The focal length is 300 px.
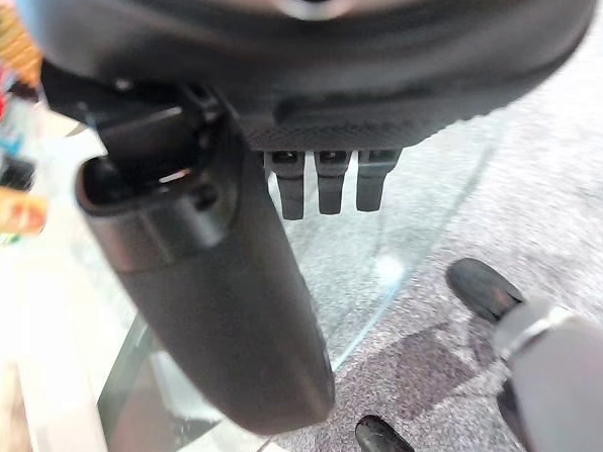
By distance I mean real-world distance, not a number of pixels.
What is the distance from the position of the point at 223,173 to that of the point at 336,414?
26.78 inches

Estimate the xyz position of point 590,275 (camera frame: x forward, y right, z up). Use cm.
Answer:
(46.8, 44.9, -7.7)

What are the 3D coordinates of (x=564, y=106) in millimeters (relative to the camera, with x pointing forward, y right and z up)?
(520, 446, 203)

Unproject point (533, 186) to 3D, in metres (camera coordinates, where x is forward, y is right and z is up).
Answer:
(0.520, 0.395, 0.067)

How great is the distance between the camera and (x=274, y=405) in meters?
0.093

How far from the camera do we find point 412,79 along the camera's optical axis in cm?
5.2

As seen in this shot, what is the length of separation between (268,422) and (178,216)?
7.4 cm

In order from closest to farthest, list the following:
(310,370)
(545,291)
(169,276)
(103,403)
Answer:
(169,276) < (310,370) < (103,403) < (545,291)

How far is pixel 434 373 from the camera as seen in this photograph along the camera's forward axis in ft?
1.785

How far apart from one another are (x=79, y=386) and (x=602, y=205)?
2.595 ft

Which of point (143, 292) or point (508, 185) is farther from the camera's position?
point (508, 185)

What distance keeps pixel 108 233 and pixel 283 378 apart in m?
0.062

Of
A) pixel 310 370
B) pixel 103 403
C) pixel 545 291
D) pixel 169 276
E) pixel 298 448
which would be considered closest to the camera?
pixel 169 276

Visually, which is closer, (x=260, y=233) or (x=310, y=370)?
(x=260, y=233)

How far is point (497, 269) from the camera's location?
52.7 centimetres

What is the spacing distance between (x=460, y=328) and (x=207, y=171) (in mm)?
596

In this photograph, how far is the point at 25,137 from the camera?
0.637 m

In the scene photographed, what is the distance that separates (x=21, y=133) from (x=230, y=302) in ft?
2.725

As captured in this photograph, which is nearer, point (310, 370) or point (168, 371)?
point (310, 370)

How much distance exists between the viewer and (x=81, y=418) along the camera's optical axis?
0.358 meters

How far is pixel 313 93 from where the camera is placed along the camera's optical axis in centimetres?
5.7

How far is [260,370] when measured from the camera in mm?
85

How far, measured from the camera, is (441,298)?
1.830ft
